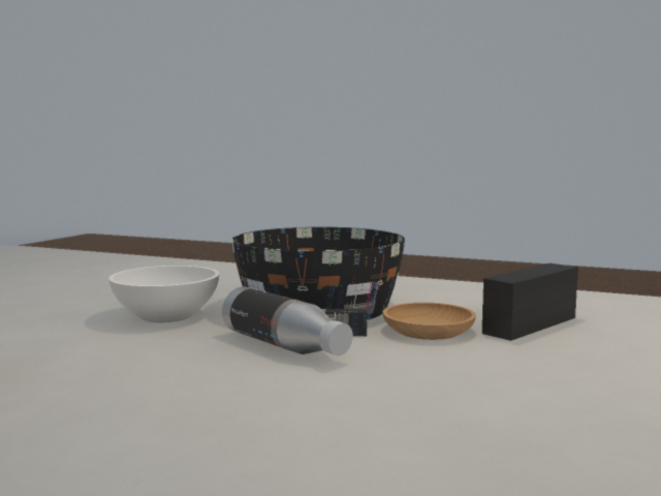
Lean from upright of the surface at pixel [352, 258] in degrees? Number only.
6

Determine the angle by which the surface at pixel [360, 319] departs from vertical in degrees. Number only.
0

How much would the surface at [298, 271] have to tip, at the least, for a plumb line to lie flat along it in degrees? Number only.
10

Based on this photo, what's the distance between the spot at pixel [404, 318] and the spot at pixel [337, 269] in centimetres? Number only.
10.0

